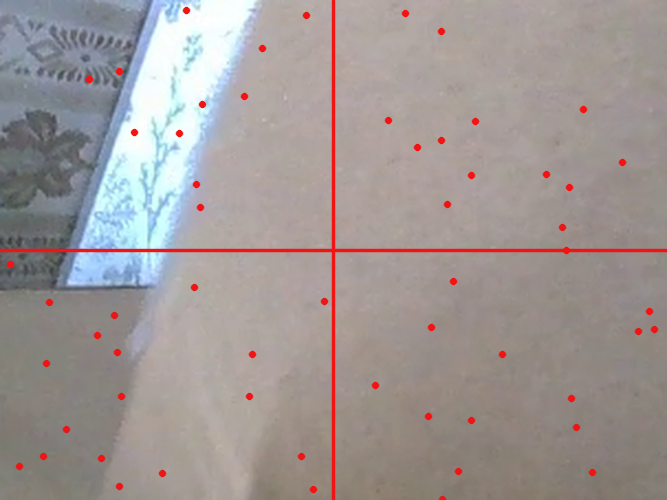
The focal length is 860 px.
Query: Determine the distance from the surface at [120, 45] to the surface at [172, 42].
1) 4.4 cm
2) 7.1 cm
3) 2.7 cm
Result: 2) 7.1 cm
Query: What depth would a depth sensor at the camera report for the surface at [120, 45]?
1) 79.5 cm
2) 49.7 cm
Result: 2) 49.7 cm
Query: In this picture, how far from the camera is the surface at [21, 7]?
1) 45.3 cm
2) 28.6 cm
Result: 1) 45.3 cm
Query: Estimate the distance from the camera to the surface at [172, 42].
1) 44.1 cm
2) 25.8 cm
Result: 1) 44.1 cm
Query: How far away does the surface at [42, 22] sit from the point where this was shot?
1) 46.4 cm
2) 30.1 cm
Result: 1) 46.4 cm
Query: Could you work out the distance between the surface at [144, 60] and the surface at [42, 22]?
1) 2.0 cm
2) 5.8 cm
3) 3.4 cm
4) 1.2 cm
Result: 2) 5.8 cm
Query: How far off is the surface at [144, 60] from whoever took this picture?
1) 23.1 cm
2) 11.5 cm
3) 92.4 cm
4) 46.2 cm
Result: 4) 46.2 cm
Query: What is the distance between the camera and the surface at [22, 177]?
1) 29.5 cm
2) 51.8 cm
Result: 2) 51.8 cm
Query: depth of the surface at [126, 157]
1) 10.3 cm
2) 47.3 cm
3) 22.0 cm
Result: 2) 47.3 cm
